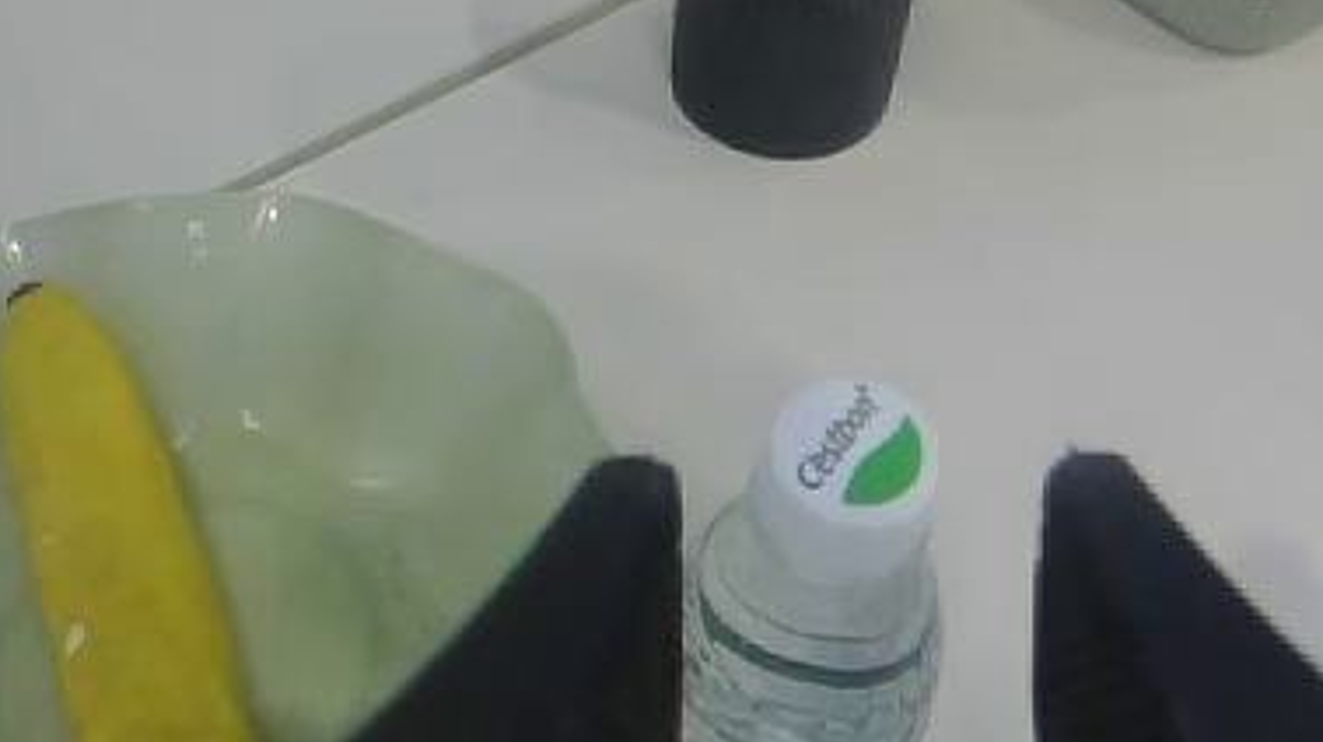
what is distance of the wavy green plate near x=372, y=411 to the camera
The camera sees the wavy green plate near x=372, y=411 at a depth of 46.7 cm.
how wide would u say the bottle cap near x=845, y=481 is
Measured across, the bottle cap near x=845, y=481 comes to 3.0 cm.
